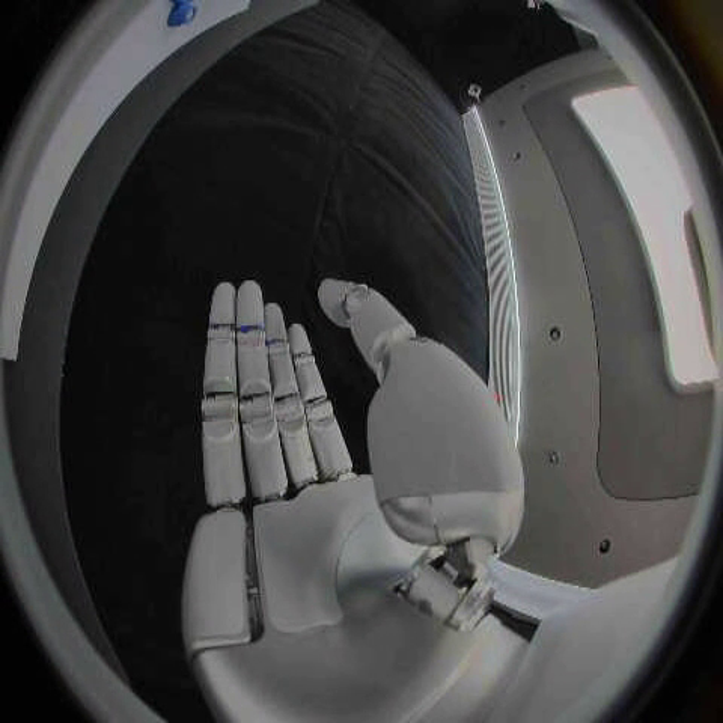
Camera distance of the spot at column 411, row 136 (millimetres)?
955

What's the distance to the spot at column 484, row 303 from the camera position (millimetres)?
1239

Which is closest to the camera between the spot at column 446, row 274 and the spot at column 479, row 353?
spot at column 446, row 274

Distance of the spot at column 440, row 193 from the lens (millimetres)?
1067

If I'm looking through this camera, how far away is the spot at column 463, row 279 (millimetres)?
1146

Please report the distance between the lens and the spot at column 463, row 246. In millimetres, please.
1173

